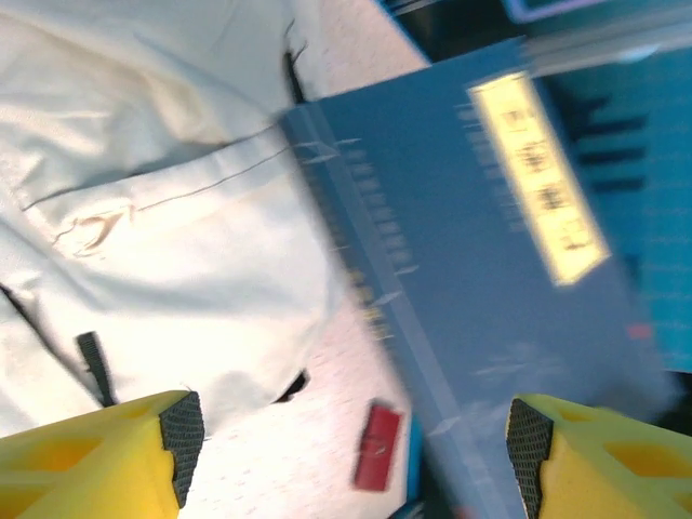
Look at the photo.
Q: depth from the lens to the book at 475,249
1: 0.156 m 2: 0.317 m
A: 1
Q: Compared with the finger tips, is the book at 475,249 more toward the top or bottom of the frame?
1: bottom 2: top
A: 2
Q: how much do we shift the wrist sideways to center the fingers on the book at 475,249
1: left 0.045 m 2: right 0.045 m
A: 2
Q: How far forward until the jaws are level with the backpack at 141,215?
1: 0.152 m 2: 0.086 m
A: 1
